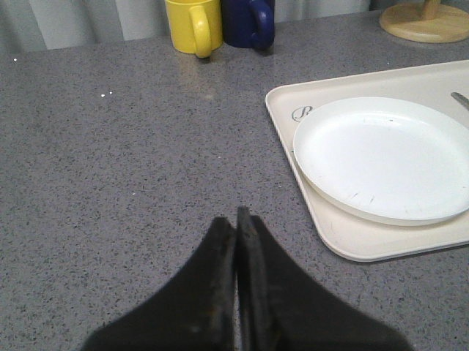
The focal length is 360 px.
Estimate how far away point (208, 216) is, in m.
0.34
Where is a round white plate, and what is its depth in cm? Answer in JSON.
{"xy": [386, 159], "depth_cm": 37.7}
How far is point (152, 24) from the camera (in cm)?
64.1
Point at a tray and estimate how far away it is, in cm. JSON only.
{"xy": [359, 239], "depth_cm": 30.9}
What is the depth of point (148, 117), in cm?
46.4
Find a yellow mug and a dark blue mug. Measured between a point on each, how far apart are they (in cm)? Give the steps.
Yellow mug: pixel (194, 20), depth ≈ 52.7 cm
Dark blue mug: pixel (246, 18), depth ≈ 55.9 cm
Difference across the image ≈ 7.8 cm
Depth difference = 55.9 − 52.7 = 3.2 cm
Straight-line distance = √(difference across the image² + depth difference²) = √(7.8² + 3.2²) = 8.4 cm
